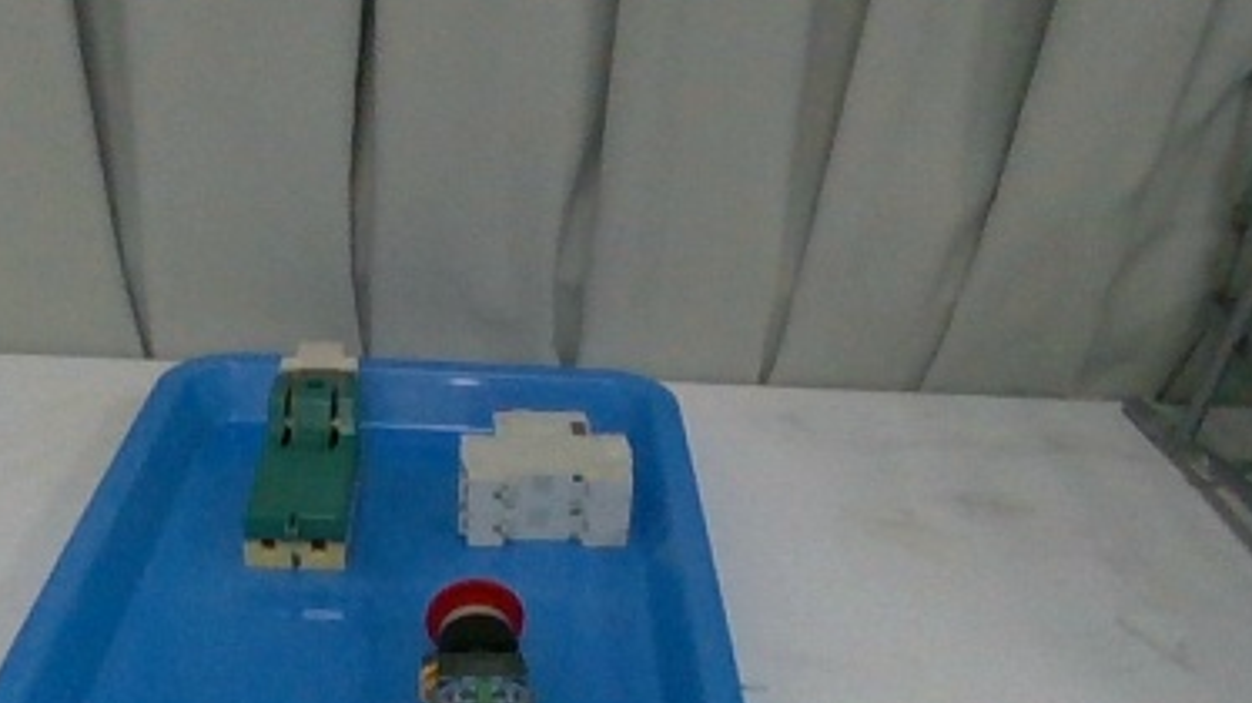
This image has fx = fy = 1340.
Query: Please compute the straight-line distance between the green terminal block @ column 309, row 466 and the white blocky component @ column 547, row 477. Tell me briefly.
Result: Just about 4.2 in.
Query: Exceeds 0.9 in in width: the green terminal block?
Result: Yes.
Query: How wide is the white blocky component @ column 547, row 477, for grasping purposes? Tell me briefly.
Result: roughly 3.0 in
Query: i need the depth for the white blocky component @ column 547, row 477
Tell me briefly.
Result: About 23.3 in from the camera.
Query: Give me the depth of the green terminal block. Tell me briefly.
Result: Its depth is about 23.6 in.
